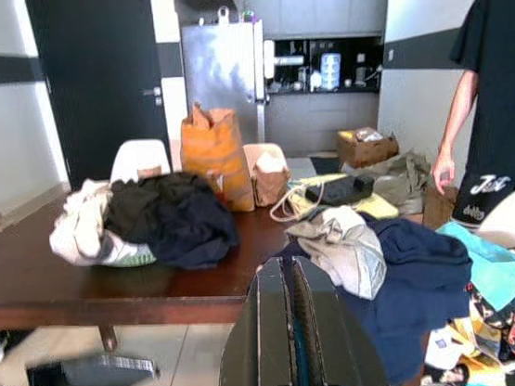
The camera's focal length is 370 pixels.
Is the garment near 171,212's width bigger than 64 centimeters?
No.
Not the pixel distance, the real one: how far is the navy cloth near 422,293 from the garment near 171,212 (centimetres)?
Approximately 50.4 centimeters.
